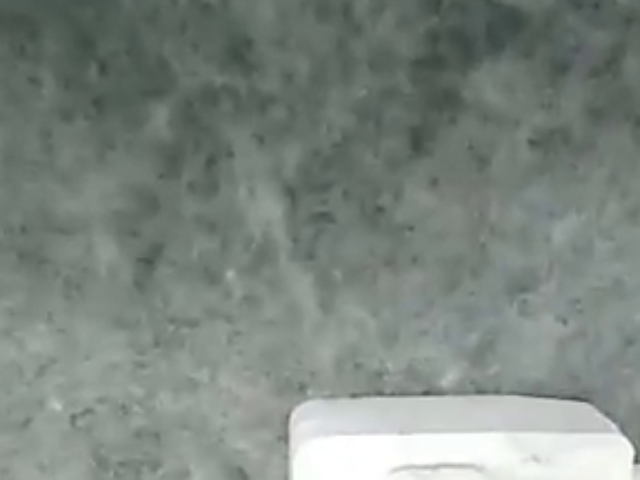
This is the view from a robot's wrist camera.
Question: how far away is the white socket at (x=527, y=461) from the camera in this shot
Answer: ~12.8 centimeters.

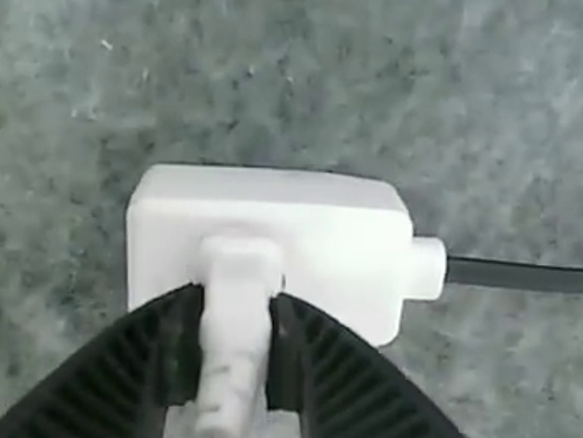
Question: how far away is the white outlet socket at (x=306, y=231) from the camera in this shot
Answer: ~12.7 centimeters.

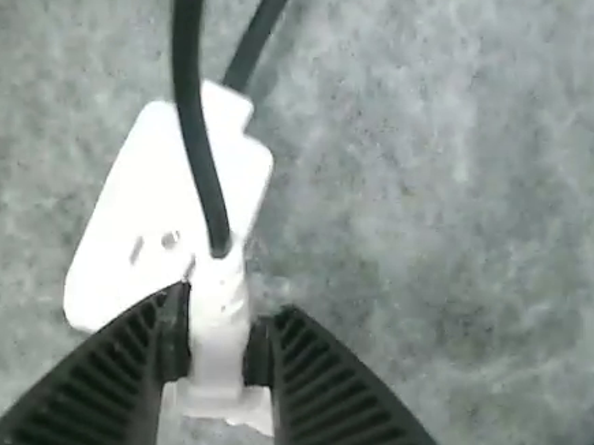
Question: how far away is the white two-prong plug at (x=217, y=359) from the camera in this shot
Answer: ~11.9 centimeters.

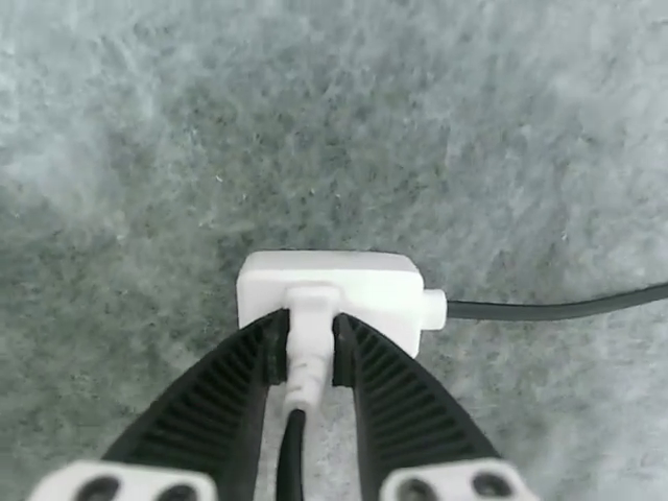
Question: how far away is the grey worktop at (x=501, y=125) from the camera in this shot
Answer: ~11.8 centimeters.

